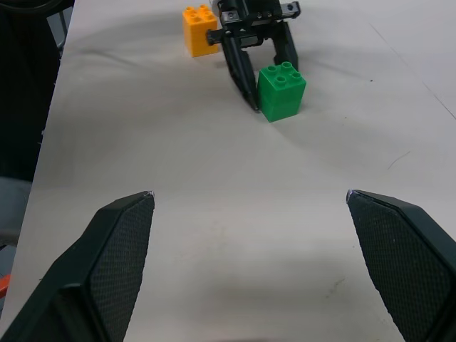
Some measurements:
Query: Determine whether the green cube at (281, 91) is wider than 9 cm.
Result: No.
